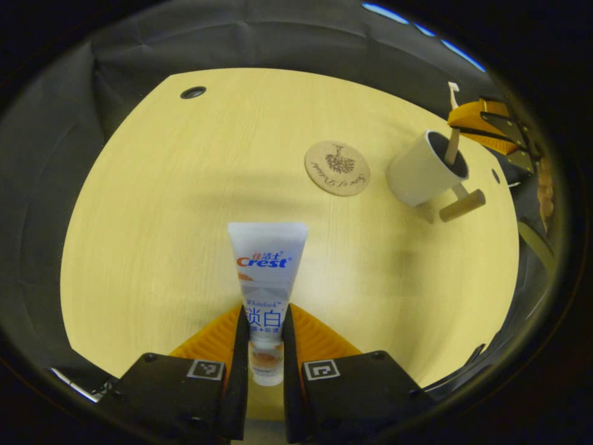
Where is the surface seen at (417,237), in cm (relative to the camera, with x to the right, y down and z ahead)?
(16.6, 2.2, 23.1)

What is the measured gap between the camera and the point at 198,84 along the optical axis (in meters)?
0.25

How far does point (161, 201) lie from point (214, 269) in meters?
0.11

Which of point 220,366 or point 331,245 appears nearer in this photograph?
point 220,366

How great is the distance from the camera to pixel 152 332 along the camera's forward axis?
151 mm

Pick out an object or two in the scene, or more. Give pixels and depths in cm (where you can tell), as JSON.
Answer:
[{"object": "round coaster", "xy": [337, 168], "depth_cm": 23.2}, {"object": "toothpaste", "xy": [266, 278]}, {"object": "short wooden peg", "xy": [461, 205]}, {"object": "pale wooden desktop", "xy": [161, 204], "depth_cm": 19.2}, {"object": "cup", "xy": [425, 169], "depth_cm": 17.7}]

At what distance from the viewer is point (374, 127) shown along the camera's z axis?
0.26m

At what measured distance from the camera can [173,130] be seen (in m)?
0.22

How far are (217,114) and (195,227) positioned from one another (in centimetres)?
18.9

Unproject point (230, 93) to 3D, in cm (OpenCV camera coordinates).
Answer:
(-9.6, -24.4, 24.6)

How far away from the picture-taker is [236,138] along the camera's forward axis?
0.23 meters

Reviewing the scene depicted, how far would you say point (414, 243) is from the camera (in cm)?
22.8

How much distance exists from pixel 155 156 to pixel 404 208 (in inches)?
13.52

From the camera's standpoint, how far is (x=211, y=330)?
0.09 meters

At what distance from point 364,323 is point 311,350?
0.463ft

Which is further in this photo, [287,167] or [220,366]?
[287,167]

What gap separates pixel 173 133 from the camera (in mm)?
215
